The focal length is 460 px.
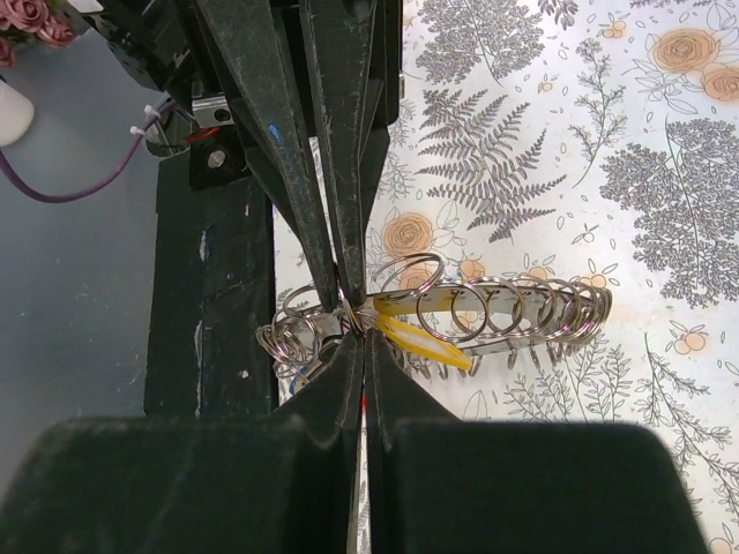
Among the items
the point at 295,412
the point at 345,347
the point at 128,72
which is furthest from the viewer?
the point at 128,72

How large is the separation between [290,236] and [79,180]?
31.1 cm

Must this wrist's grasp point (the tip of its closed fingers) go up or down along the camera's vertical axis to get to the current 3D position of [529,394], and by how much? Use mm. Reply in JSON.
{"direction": "down", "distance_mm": 50}

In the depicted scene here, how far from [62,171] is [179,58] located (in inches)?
10.00

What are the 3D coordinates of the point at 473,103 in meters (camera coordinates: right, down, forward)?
(0.084, -0.145, 0.366)

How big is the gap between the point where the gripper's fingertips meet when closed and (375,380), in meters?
0.05

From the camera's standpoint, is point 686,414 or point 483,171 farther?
point 483,171

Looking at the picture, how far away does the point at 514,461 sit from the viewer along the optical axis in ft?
0.10

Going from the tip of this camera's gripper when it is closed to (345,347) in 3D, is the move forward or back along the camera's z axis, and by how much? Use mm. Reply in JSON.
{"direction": "back", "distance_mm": 26}

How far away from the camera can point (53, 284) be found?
46.8 cm

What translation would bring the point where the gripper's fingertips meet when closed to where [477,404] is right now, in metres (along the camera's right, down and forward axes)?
(0.069, 0.058, 0.137)

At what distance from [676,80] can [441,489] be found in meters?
0.39

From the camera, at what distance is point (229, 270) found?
39.3 centimetres

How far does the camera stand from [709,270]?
268 millimetres

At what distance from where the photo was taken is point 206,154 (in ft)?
1.47

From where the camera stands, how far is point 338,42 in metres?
0.11

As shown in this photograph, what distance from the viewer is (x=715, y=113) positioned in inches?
11.75

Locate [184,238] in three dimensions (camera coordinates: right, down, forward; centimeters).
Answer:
(-17.4, -4.1, 42.3)

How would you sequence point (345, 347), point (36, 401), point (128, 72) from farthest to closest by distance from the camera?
point (36, 401)
point (128, 72)
point (345, 347)

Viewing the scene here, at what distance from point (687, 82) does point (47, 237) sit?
24.19 inches

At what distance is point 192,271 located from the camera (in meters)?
0.41

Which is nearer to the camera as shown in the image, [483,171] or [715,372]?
[715,372]

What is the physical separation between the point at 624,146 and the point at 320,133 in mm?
275

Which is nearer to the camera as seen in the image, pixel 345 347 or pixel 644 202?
pixel 345 347

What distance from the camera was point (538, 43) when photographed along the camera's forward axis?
365mm

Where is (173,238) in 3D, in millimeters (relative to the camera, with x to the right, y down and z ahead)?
(-186, -41, 428)

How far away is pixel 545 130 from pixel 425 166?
9.2cm
